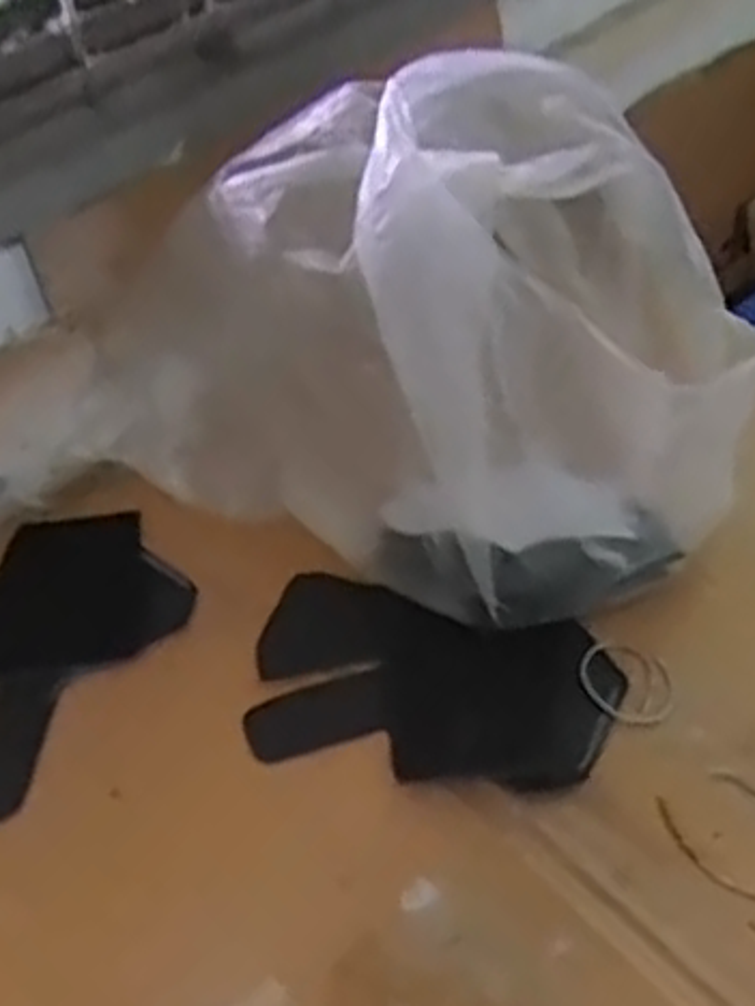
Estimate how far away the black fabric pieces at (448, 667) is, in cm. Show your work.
Edge pixels: (257, 669), (612, 721)
Real size ≈ 18.4 cm
Size in pixels = √((612 − 257)² + (721 − 669)²) = 359 px
Focal length ≈ 1340 px
Depth = focal length × real size ÷ size in pixels = 1340 × 18.4 ÷ 359 = 68.7 cm
